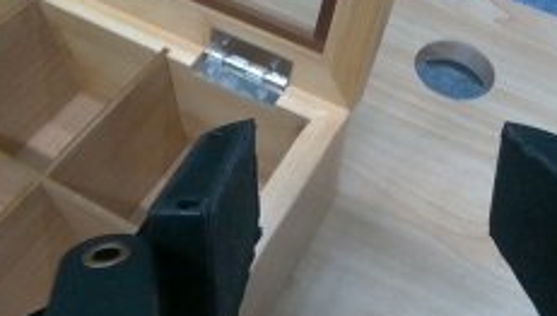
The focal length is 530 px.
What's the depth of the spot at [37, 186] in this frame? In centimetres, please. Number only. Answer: 18.4
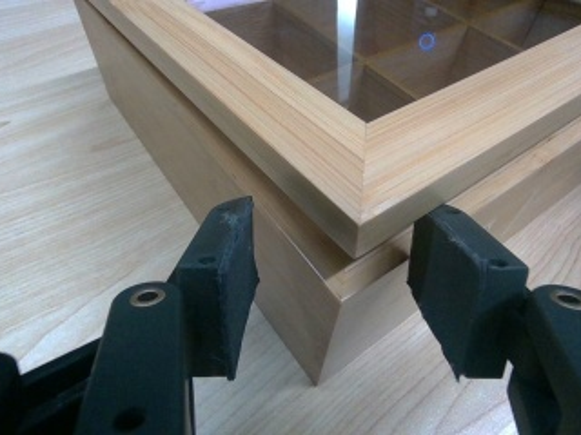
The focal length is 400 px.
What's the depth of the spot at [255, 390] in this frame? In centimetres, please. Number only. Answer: 15.3
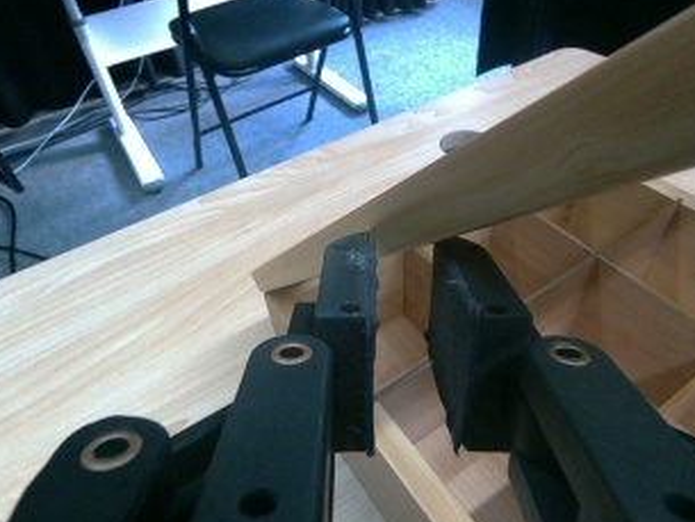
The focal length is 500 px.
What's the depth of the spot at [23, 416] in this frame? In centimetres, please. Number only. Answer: 29.1
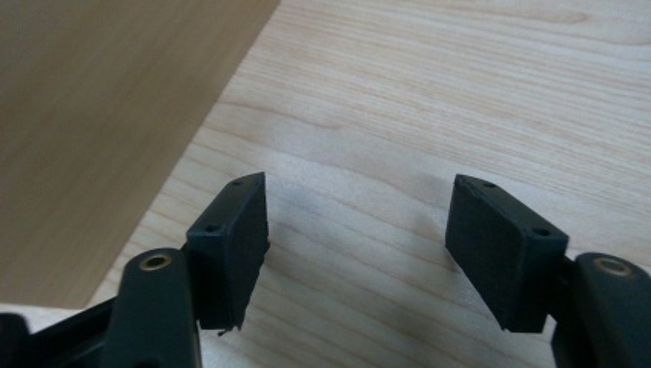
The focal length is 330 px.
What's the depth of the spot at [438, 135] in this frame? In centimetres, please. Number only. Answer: 12.7
